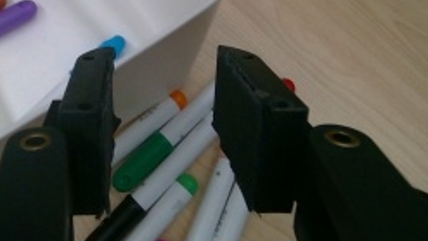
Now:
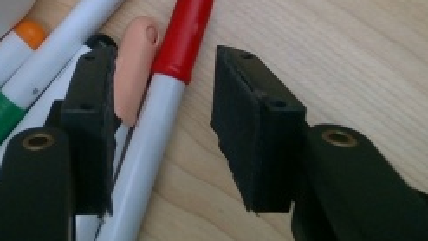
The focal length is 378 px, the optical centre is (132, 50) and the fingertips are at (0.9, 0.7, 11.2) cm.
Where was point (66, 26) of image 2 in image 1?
[203, 98]
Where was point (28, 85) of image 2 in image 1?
[177, 132]
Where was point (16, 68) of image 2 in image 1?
[169, 119]
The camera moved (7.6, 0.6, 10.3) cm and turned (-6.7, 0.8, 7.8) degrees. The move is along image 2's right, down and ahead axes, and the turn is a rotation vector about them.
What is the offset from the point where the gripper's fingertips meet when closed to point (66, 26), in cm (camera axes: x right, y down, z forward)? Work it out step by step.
Match in image 1: (203, 98)
Lens distortion: small
With the camera's turn undone = (203, 98) rotated by (6.7, -0.8, -7.8) degrees = (200, 44)
Shift in x = 200 - 66 = 134 px
Pixels from centre = 200 - 132 = 68 px
Depth = (focal length * move right - pixels from centre * move ahead) / shift = (378 * 7.6 - 68 * 10.3) / 134 = (2872.8 - 700.4) / 134 = 2172.4 / 134 = 16.2 cm
Right of the camera = (x - centre x) * depth / focal length = (66 - 132) * 16.2 / 378 = -2.8 cm
Down from the camera = (y - centre y) * depth / focal length = (26 - 50) * 16.2 / 378 = -1.0 cm
Offset = (right, down, depth) - fingertips = (-2.8, -1.0, 16.2) - (0.9, 0.7, 11.2) = (-3.7, -1.7, 5.0) cm
Between the fingers? no
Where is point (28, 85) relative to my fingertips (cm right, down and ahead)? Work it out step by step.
Match in image 1: (177, 132)
Lens distortion: small
With the camera's turn undone = (177, 132) rotated by (6.7, -0.8, -7.8) degrees = (178, 80)
Shift in x = 178 - 28 = 150 px
Pixels from centre = 178 - 132 = 46 px
Depth = (focal length * move right - pixels from centre * move ahead) / shift = (378 * 7.6 - 46 * 10.3) / 150 = (2872.8 - 473.8) / 150 = 2399 / 150 = 16.0 cm
Right of the camera = (x - centre x) * depth / focal length = (28 - 132) * 16.0 / 378 = -4.4 cm
Down from the camera = (y - centre y) * depth / focal length = (85 - 50) * 16.0 / 378 = 1.5 cm
Offset = (right, down, depth) - fingertips = (-4.4, 1.5, 16.0) - (0.9, 0.7, 11.2) = (-5.3, 0.8, 4.8) cm
Between the fingers? no
